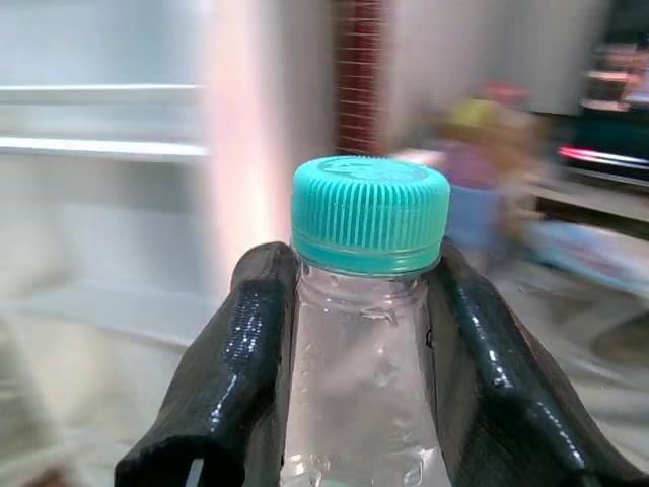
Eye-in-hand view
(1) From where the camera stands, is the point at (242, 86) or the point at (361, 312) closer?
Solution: point at (361, 312)
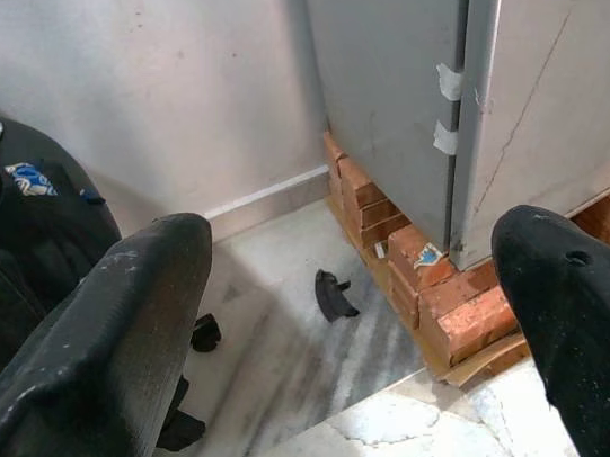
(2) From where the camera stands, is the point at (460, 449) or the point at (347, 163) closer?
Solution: point at (460, 449)
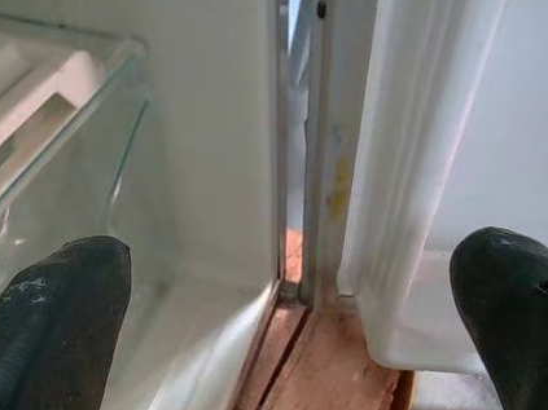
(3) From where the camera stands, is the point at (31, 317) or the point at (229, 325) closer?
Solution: point at (31, 317)
